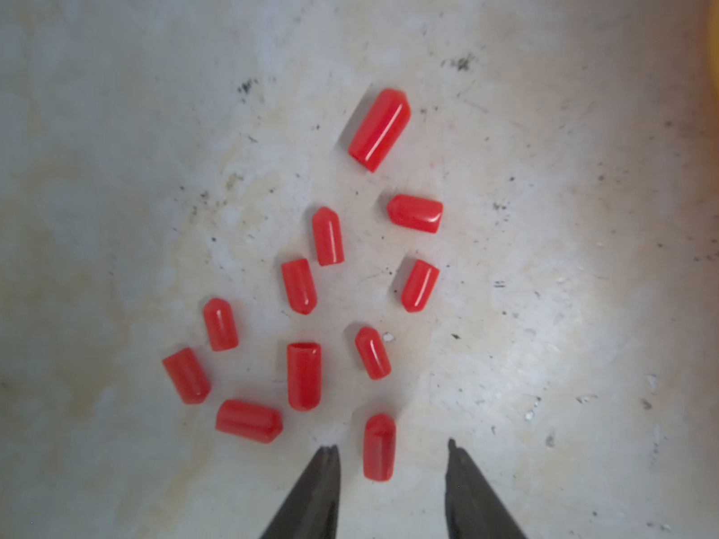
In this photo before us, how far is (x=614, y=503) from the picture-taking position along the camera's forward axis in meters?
0.113

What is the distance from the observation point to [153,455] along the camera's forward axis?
12.8 cm

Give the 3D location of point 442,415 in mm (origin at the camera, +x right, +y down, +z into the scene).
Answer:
(33, 54, 113)

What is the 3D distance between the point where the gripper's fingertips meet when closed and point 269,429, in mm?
46

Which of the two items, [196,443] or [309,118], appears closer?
[309,118]

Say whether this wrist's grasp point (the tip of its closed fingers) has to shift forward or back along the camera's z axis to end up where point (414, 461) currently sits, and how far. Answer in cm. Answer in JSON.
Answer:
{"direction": "forward", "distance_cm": 2.4}

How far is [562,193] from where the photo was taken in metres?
0.099

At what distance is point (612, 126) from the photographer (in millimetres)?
95

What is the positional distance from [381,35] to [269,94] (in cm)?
4.0

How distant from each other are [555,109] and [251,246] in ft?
0.366

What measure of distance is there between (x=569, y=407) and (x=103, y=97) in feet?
0.641

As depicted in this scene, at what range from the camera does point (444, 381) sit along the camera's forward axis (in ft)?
0.366

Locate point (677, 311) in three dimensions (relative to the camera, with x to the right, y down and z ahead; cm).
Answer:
(11.6, 1.4, 10.0)

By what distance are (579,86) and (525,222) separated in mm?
43

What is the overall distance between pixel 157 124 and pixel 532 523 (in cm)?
20.2

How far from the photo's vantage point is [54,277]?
4.75 inches

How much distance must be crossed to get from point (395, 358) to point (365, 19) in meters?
0.107

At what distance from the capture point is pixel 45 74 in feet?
0.363

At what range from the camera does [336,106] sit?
10.3 cm

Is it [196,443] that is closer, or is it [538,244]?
[538,244]

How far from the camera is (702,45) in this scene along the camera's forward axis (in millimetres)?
89

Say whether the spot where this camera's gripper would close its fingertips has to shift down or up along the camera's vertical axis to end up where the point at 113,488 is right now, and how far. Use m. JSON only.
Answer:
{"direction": "down", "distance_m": 0.032}

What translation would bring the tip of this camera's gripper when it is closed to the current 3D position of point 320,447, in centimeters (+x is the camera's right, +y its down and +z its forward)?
(-2.3, 1.2, 2.7)

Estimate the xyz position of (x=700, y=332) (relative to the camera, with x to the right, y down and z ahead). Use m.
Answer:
(0.126, 0.021, 0.101)
